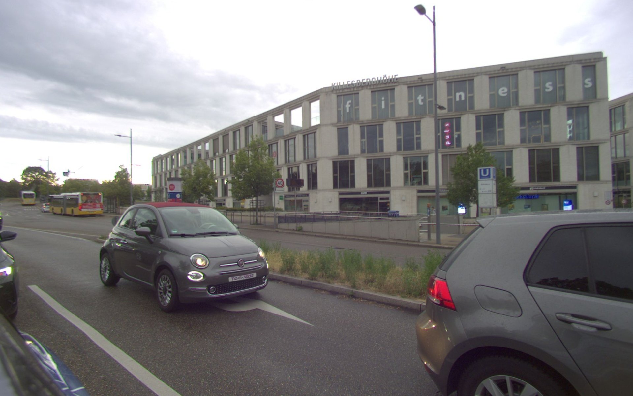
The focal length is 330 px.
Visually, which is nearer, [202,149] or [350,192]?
[350,192]

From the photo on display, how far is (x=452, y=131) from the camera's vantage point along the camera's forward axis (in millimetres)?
36569

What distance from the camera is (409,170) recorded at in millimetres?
37897

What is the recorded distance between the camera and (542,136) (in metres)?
42.0

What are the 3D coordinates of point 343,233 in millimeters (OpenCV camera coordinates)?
(1720, 1938, 17727)

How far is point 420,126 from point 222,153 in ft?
125

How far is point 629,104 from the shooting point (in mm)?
45468

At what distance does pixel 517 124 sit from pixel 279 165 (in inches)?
1165

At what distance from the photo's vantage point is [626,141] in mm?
46256

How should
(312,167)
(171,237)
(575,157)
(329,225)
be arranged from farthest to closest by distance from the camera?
(312,167) > (575,157) > (329,225) > (171,237)

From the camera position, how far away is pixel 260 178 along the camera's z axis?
24.1 meters

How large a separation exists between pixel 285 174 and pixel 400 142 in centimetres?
1666

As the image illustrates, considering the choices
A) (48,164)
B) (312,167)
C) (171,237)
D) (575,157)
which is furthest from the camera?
(48,164)

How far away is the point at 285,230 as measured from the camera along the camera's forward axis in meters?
20.6

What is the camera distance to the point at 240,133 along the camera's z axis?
56233 mm

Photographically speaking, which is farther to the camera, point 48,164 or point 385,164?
point 48,164

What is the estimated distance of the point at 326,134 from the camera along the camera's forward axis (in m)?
40.6

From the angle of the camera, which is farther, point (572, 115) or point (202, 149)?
point (202, 149)

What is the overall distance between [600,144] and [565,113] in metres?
4.29

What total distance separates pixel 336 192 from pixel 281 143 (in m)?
12.6

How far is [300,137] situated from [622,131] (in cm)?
4550

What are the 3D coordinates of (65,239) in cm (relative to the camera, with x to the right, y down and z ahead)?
(-1114, 185, 1488)

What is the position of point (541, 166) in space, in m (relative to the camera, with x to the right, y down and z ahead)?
(26.46, -3.38, 37.79)
